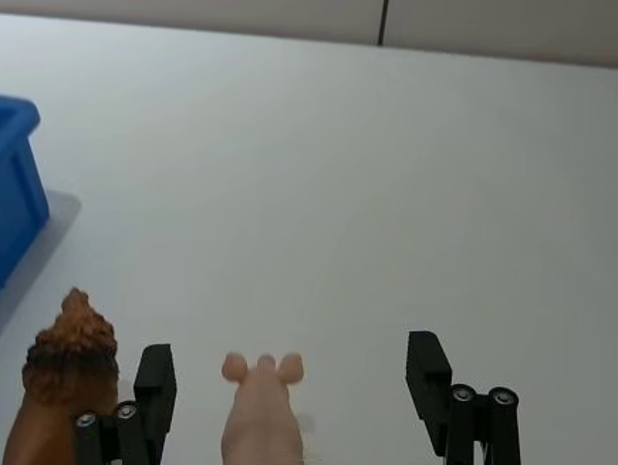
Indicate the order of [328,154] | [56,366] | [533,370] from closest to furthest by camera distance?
[56,366], [533,370], [328,154]

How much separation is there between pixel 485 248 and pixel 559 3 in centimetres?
25.9

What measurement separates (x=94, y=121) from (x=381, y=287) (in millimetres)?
243

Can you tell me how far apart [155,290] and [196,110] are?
172mm

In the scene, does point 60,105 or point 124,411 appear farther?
point 60,105

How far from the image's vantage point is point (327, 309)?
0.964 ft

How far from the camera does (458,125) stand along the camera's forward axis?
418 millimetres

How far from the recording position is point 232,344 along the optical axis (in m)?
0.274

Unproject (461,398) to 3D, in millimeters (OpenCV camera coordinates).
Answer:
(41, 45, 157)

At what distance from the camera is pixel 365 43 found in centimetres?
50.7

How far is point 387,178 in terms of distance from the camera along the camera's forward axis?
37.2 centimetres

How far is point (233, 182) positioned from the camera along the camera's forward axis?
14.19 inches

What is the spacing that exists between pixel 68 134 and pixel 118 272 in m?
0.141

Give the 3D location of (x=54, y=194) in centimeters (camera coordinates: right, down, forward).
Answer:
(-16.0, -2.4, 34.1)

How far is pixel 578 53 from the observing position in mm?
492

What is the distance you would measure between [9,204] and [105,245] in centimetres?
5.7

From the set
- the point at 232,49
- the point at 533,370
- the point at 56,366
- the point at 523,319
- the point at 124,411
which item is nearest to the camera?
the point at 124,411

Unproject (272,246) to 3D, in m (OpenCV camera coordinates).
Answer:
(-0.022, 0.008, 0.323)

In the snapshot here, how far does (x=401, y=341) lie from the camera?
282 mm

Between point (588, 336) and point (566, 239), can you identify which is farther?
point (566, 239)

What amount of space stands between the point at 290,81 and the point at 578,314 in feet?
0.888

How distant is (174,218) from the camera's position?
0.334 m
